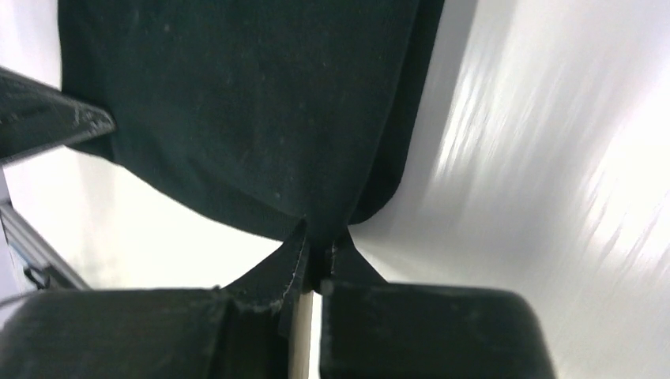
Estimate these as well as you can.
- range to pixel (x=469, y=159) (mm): 114
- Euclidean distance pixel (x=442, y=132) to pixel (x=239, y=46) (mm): 98
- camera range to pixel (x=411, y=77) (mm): 117
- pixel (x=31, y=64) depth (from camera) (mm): 324
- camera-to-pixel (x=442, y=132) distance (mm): 117
